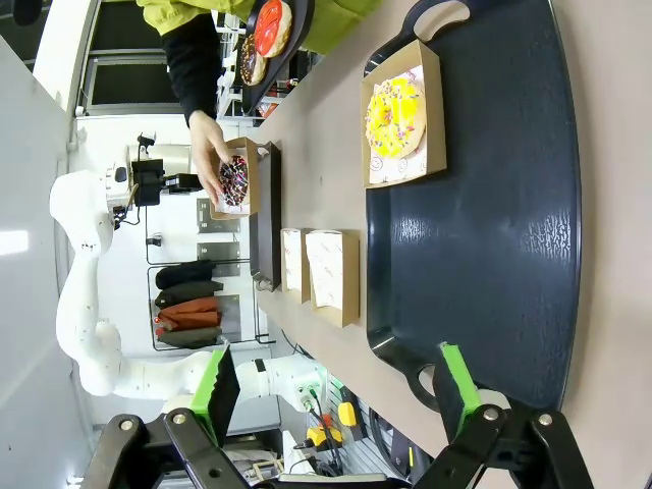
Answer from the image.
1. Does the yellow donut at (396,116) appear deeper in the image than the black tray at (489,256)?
yes
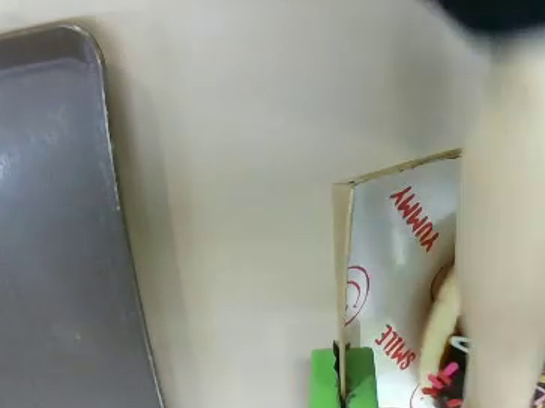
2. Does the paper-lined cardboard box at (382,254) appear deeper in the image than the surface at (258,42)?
no
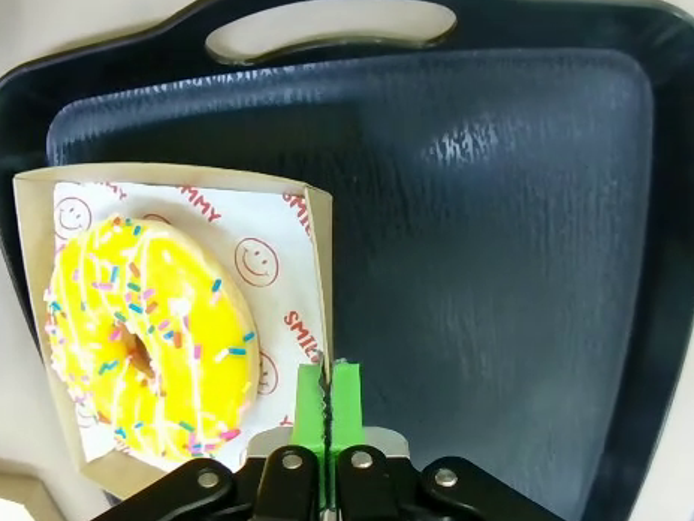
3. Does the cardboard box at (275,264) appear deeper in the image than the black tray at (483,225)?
no
